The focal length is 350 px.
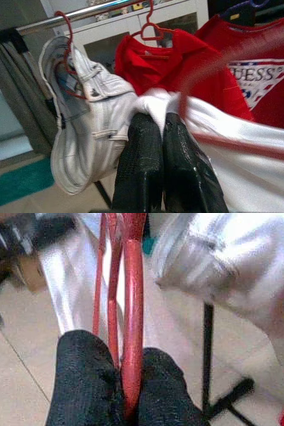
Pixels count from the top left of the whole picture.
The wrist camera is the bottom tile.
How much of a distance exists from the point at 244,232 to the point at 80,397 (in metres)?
0.428

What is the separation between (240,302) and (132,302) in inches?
19.11

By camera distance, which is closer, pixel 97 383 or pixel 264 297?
pixel 97 383

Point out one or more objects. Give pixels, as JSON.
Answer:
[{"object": "red hanger", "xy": [133, 290]}]

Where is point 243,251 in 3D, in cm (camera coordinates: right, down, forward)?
(12.7, -8.7, 46.3)

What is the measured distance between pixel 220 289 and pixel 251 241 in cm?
10.6

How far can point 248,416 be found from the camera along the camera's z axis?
1.040 m

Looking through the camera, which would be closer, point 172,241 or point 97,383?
point 97,383

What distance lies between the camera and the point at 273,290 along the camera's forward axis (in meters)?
0.486

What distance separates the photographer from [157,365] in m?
0.083

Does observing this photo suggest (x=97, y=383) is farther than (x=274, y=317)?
No

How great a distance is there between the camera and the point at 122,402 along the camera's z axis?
0.068 m

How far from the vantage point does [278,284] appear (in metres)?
0.477

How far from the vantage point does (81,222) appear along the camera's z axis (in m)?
0.229

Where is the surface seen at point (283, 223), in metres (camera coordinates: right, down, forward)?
(0.160, -0.110, 0.423)

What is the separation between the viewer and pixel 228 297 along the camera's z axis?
1.794 feet

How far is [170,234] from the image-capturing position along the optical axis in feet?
2.075
